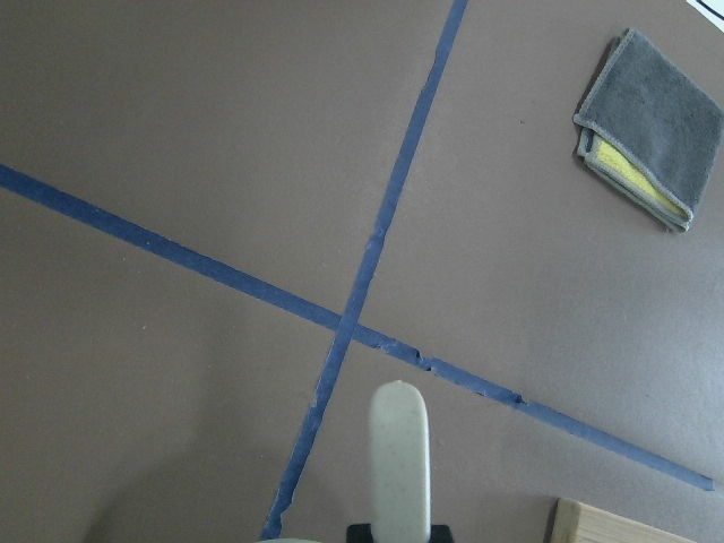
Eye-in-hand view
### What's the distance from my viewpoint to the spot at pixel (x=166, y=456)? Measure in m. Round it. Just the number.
0.25

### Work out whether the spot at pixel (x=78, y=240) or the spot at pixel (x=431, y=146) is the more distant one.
spot at pixel (x=431, y=146)

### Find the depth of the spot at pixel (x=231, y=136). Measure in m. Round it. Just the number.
0.29

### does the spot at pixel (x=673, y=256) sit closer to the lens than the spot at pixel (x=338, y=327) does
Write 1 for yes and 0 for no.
0

